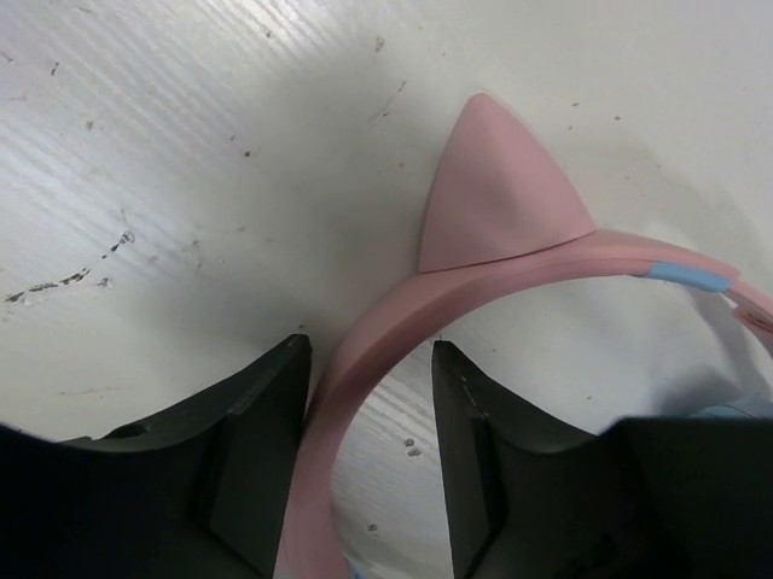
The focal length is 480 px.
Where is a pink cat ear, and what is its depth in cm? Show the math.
Position in the image: (498, 193)
Endpoints: (474, 96), (509, 257)
Size in pixels = √((509 - 474)² + (257 - 96)²) = 165 px
Real size ≈ 4.5 cm
Depth = focal length × real size / size in pixels = 480 × 4.5 / 165 = 13.1 cm
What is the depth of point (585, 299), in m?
0.160
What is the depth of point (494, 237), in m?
0.132
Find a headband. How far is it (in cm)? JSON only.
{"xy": [364, 363], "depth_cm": 13.6}
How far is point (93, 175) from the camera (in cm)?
12.1
